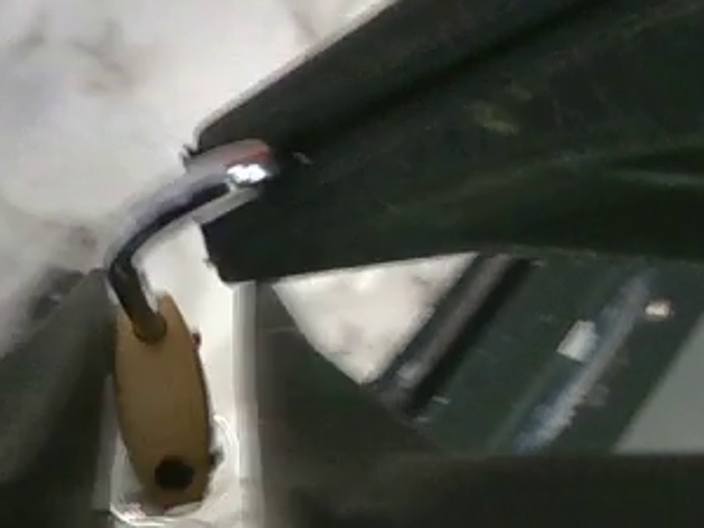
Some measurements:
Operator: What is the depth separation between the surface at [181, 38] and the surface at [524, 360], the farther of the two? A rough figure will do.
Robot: 150 mm
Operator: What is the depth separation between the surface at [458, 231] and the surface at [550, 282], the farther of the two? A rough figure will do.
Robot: 252 mm
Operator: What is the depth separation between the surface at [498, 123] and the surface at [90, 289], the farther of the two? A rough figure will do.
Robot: 54 mm
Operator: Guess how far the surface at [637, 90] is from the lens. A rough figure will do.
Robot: 70 mm
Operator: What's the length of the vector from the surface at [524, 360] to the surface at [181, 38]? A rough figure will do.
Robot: 199 mm
